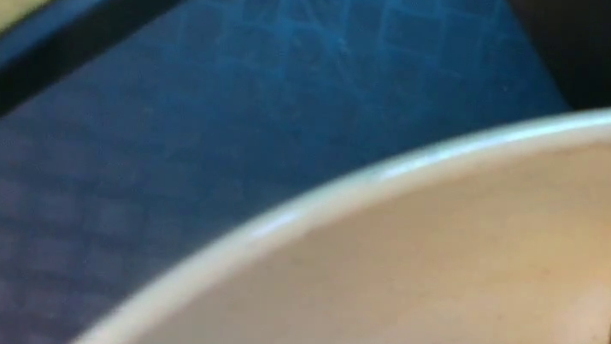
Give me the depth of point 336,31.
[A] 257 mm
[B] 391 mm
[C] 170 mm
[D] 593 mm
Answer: [C] 170 mm
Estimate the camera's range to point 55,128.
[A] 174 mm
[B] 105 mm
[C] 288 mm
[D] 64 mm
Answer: [A] 174 mm
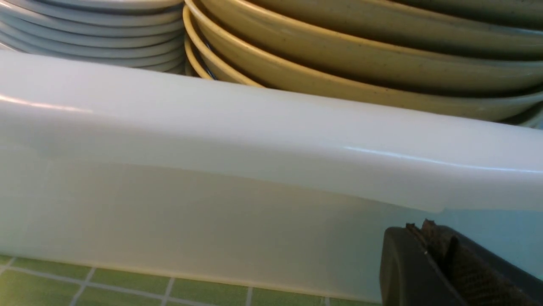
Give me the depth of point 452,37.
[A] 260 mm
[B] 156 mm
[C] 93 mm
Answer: [B] 156 mm
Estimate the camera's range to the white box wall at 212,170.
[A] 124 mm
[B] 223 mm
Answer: [A] 124 mm
